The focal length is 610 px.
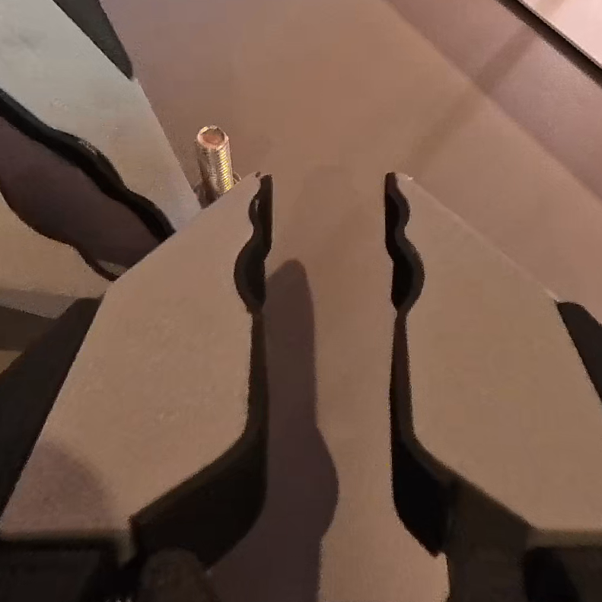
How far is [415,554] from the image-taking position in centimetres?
17.4

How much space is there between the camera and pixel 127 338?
0.089 meters

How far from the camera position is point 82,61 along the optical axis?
149 millimetres

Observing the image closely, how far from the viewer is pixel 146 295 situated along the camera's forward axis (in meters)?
0.096

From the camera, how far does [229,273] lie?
10.0cm

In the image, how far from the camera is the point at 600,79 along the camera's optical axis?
0.765 feet

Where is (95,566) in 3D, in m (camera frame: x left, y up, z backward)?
(0.020, -0.025, -0.064)

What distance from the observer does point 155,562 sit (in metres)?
0.063

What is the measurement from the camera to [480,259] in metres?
0.102

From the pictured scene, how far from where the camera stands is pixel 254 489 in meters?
0.080
